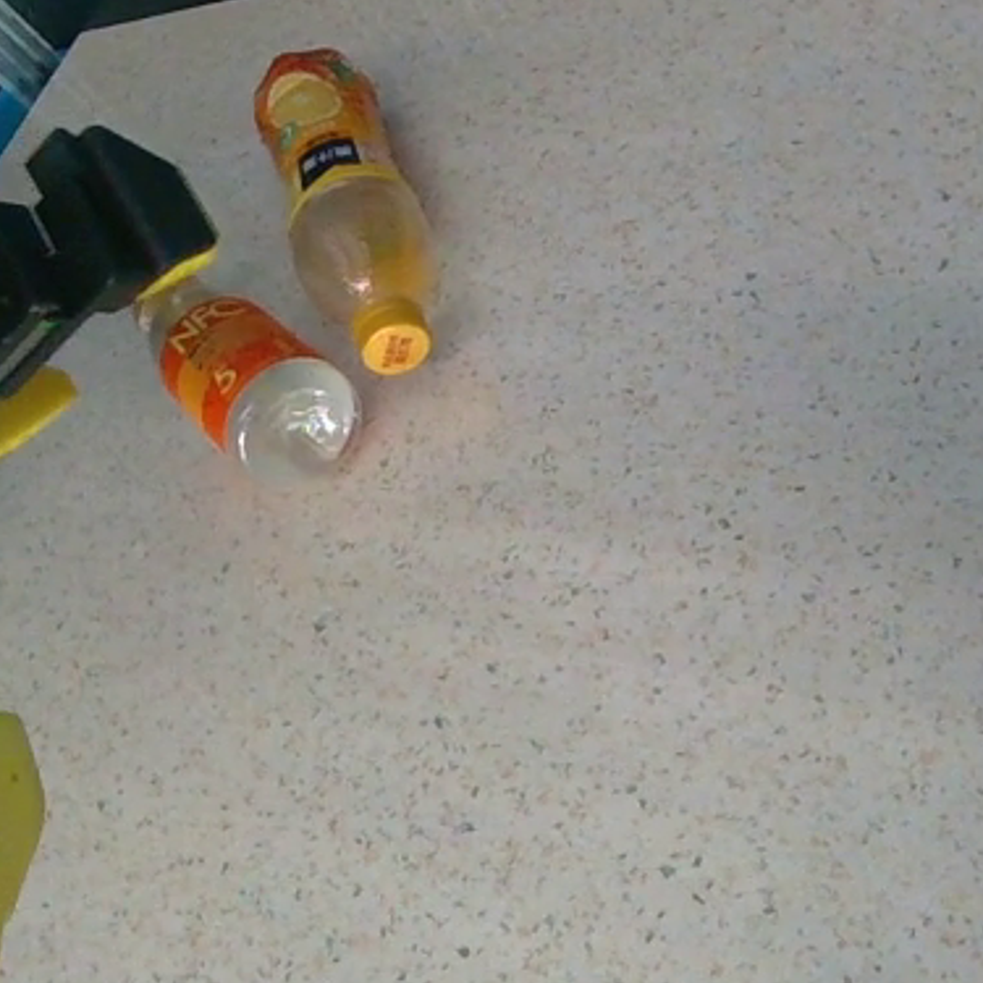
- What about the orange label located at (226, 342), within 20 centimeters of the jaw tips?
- No.
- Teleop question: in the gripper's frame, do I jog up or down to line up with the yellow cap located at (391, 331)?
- Down.
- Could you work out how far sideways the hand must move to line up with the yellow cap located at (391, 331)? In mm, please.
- 57 millimeters to the left.
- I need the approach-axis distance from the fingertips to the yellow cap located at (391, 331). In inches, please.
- 12.4 inches.
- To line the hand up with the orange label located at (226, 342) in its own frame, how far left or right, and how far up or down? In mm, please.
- 128 millimeters to the left; 103 millimeters down.
